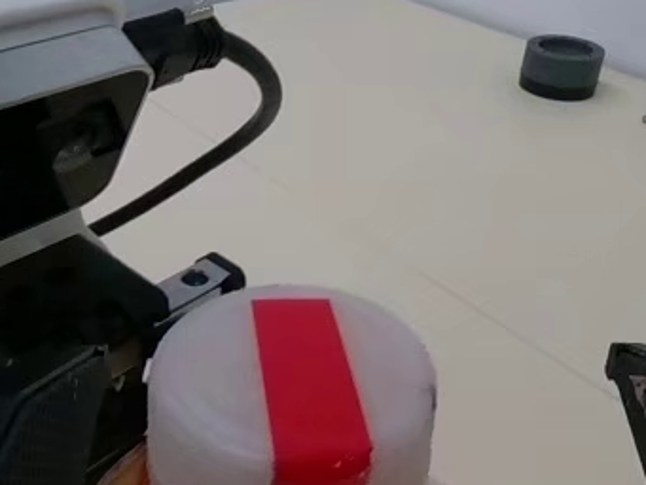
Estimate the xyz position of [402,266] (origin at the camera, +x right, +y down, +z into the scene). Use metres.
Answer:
(0.042, 0.014, 0.403)

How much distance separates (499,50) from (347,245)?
1.122 ft

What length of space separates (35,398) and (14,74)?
53 millimetres

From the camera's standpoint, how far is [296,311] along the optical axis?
10.8cm

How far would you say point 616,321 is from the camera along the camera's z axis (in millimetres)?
373

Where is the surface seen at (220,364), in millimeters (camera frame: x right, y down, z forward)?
(-14, 16, 98)

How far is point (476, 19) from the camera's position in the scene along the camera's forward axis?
0.746 meters

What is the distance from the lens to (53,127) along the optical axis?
0.116 meters

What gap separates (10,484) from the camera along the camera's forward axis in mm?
67

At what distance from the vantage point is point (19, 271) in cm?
14.7

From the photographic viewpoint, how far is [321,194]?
462 millimetres

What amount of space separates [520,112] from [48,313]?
49.1 cm

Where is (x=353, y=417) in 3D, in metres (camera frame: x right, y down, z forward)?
(0.004, 0.022, 0.091)

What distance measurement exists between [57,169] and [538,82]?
524 mm

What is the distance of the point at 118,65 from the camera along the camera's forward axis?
4.71 inches

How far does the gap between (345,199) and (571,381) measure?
0.179 meters

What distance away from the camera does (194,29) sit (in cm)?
15.0
